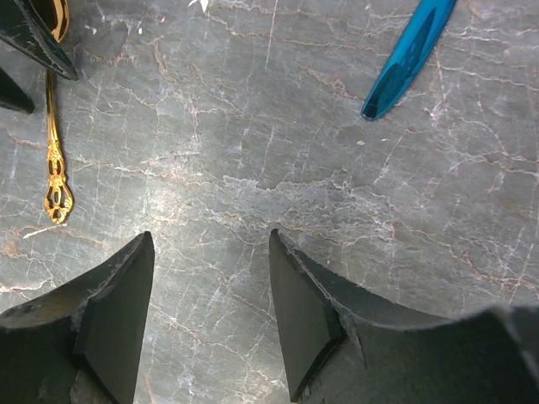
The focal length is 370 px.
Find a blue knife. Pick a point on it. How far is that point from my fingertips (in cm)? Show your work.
Where the fingertips would meet: pixel (210, 241), depth ≈ 15.0 cm
Blue knife: pixel (418, 40), depth ≈ 19.4 cm
Forward = object depth - fingertip depth = 19.4 - 15.0 = 4.4 cm
Right of the fingertips ≈ 10.9 cm
Down from the fingertips ≈ -10.0 cm
Total distance = √(forward² + right² + down²) = √(4.4² + 10.9² + (-10.0)²) = 15.4 cm
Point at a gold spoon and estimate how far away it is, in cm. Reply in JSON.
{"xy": [53, 9], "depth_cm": 23.4}
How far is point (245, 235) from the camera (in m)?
0.213
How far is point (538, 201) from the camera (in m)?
0.182
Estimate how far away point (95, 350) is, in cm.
7.7
